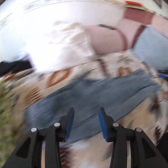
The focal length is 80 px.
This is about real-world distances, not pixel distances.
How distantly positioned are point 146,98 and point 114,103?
7.37 inches

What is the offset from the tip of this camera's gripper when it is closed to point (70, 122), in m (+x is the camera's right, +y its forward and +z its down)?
(-0.019, -0.040, 0.003)

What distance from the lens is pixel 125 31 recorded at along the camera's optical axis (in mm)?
638

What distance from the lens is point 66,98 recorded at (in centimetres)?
29.8

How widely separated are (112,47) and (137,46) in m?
0.265

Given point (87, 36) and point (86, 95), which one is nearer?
point (86, 95)

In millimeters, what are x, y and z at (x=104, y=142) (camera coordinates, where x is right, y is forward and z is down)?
(66, 196, 184)

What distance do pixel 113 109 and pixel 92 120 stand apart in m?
0.094

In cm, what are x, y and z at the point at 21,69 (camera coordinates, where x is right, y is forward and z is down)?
(-39.9, 38.7, -10.3)

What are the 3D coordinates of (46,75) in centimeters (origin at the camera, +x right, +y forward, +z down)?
(-21.9, 42.7, -5.2)

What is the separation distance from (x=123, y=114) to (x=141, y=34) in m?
0.752

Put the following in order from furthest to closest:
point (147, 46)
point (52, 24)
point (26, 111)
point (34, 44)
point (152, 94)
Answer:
point (147, 46) > point (52, 24) > point (34, 44) > point (152, 94) > point (26, 111)

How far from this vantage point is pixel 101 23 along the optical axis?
0.667 m

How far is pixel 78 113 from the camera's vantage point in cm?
26.3

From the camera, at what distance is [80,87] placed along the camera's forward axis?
1.087ft

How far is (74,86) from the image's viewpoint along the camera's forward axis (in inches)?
12.91

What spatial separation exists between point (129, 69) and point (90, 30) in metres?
0.405

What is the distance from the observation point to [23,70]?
0.399m

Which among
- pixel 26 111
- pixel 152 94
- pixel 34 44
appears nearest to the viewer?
pixel 26 111

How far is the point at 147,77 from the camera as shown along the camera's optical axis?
379mm

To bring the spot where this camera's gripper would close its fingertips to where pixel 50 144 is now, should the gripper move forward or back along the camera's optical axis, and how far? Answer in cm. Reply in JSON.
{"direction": "back", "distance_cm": 8.2}

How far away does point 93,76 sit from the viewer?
1.327 ft

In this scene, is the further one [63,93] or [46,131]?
[63,93]

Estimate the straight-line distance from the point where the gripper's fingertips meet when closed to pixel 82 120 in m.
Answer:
0.140

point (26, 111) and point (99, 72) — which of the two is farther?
point (99, 72)

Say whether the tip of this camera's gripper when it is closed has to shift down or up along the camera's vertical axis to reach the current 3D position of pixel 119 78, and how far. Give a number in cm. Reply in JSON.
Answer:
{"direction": "up", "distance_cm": 7.3}

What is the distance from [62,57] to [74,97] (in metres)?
0.234
